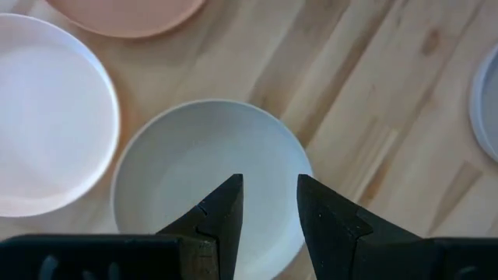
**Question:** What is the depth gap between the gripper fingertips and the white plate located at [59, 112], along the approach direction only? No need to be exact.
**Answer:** Approx. 15 centimeters

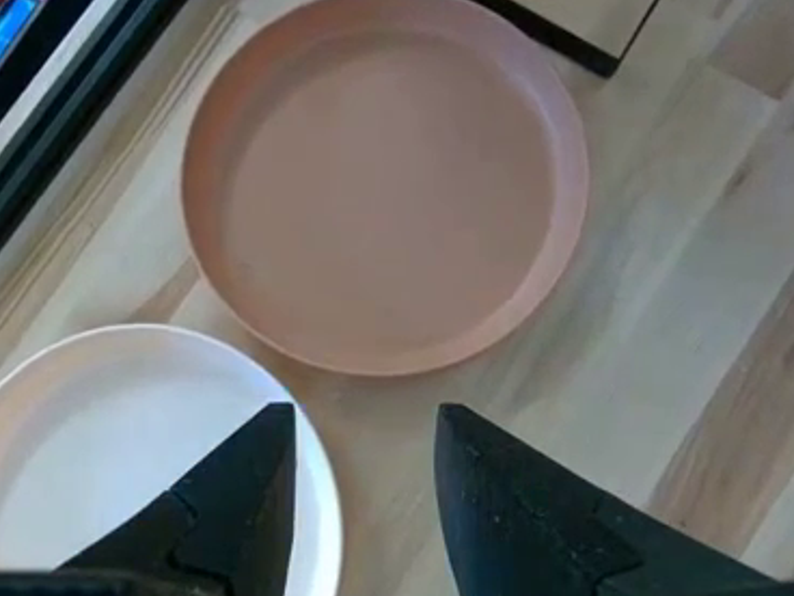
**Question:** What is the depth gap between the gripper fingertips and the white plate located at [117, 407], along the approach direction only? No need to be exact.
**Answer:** Approx. 20 centimeters

